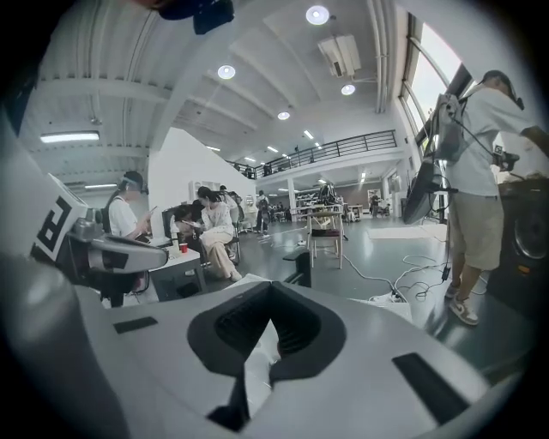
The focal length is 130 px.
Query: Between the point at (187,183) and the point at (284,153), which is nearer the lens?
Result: point at (187,183)
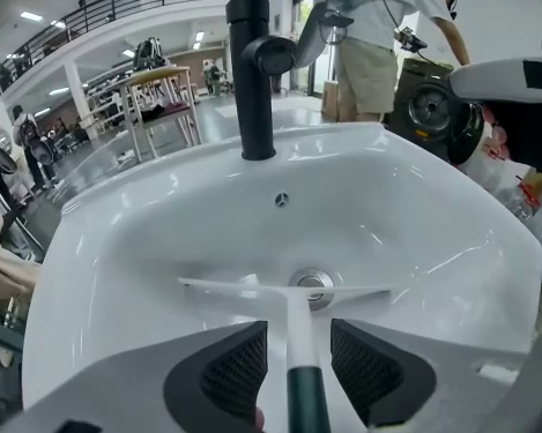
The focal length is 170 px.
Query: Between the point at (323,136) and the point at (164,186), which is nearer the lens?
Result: point at (164,186)
